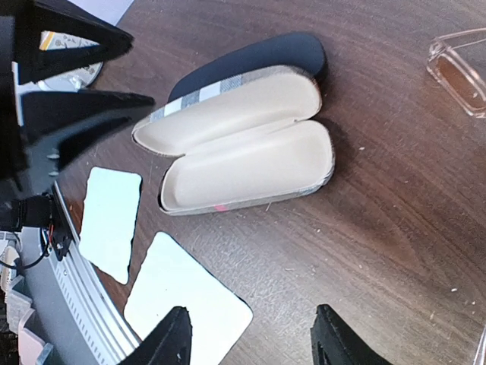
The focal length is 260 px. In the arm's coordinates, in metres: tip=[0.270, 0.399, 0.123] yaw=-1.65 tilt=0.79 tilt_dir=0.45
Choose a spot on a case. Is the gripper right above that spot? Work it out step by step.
Case: at (248, 148)
Going straight down, the gripper lands at: (313, 280)
Gap right in the image ≈ -0.046 m
Gap up in the image ≈ 0.111 m
Image right, in the arm's axes = (cos(yaw), sin(yaw)) = (cos(-1.65), sin(-1.65)) = (-0.079, -0.997)
Image up, in the arm's axes = (-sin(yaw), cos(yaw)) = (0.997, -0.079)
Move = gap right × image right + gap up × image up = -0.046 × (-0.079, -0.997) + 0.111 × (0.997, -0.079) = (0.114, 0.037) m
New position = tip + move = (0.270, 0.399) + (0.114, 0.037) = (0.384, 0.436) m
Length of the move = √(0.114² + 0.037²) = 0.120 m
Lined up (within 0.02 m)? 0.120 ≥ 0.02, so no
